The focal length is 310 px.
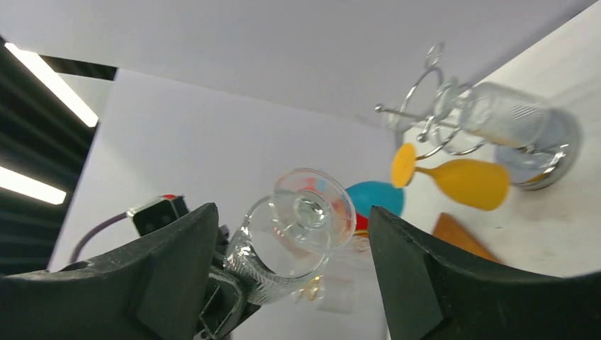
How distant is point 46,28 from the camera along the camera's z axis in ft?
2.576

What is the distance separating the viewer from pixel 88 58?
89.5 centimetres

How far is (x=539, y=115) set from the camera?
1.177ft

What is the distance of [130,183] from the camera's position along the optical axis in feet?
2.809

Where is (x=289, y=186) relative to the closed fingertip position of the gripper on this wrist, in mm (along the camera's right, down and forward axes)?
(-2, -8, 36)

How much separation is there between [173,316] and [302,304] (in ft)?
2.776

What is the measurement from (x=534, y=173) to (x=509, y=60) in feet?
0.925

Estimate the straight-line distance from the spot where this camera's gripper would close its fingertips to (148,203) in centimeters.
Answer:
23.1

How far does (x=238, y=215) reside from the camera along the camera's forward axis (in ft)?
2.945

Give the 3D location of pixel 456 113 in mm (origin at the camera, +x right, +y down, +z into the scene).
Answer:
(200, -71, 386)

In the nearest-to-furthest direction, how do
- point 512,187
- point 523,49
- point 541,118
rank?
point 541,118 → point 512,187 → point 523,49

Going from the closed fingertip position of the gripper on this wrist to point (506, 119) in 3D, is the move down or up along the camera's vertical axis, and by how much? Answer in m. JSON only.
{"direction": "up", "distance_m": 0.078}

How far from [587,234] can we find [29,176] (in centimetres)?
294.7

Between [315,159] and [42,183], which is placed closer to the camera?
[315,159]

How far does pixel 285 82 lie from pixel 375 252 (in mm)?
808

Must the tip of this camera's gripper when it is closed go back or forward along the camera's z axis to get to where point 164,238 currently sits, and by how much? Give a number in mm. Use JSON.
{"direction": "back", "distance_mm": 54}

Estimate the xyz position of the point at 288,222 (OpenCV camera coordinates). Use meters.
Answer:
(-0.006, 0.032, 0.185)

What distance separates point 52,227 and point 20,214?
1.282ft

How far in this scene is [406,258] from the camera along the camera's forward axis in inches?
3.79

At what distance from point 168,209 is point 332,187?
0.214 m

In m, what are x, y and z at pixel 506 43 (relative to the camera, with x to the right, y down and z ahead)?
(0.430, -0.260, 0.627)

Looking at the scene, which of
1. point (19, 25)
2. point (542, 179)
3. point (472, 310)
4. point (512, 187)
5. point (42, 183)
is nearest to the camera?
point (472, 310)

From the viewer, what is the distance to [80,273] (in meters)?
0.063

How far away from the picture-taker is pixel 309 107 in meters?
1.004

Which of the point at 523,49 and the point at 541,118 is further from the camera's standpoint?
the point at 523,49

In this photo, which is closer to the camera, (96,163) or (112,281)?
(112,281)

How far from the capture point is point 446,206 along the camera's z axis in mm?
746
